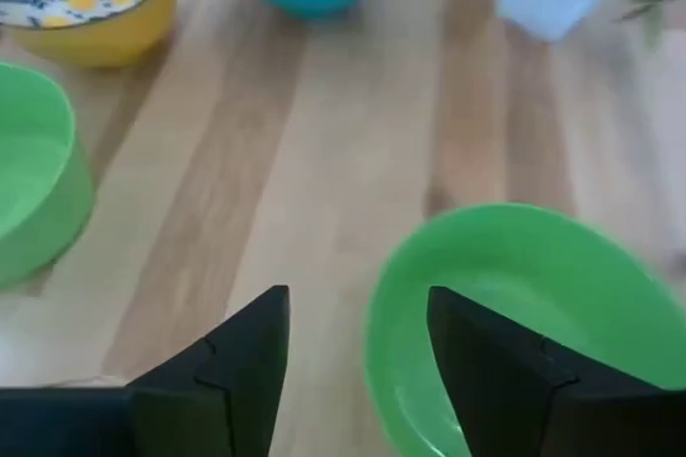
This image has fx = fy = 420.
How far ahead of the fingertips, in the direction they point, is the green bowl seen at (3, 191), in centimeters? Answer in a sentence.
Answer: Along the tool axis, the green bowl seen at (3, 191) sits beyond the tool tip by 12.0 centimeters.
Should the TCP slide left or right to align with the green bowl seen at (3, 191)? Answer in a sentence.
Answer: To center on the green bowl seen at (3, 191), the arm must translate left.
